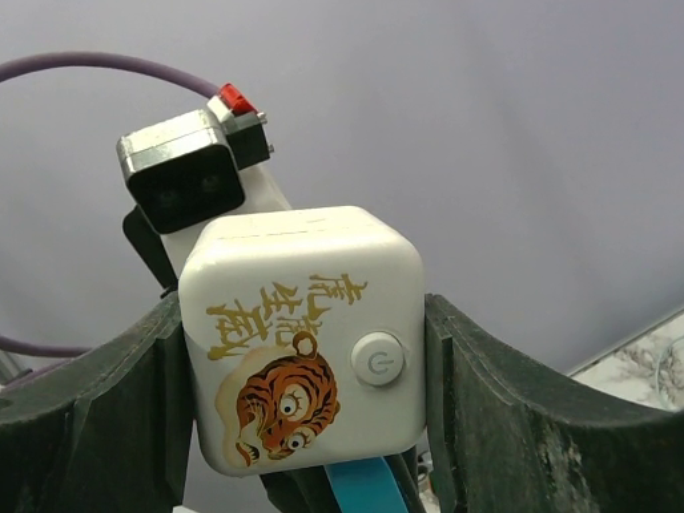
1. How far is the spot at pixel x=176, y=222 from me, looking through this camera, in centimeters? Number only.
22.1
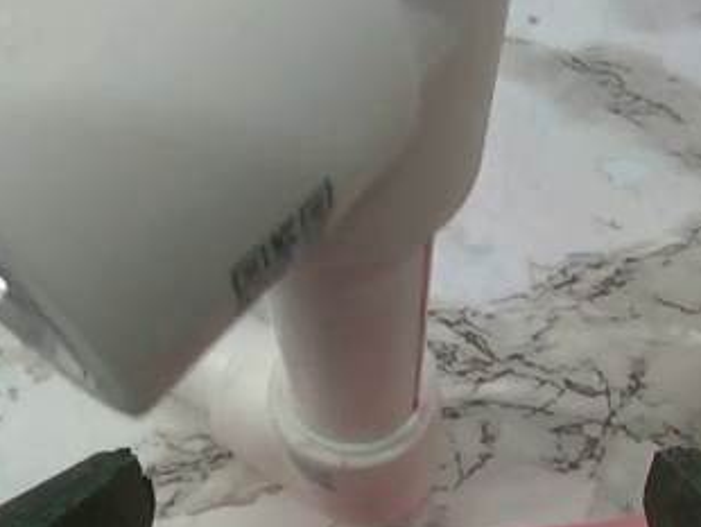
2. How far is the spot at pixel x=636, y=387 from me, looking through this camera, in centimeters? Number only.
21.7
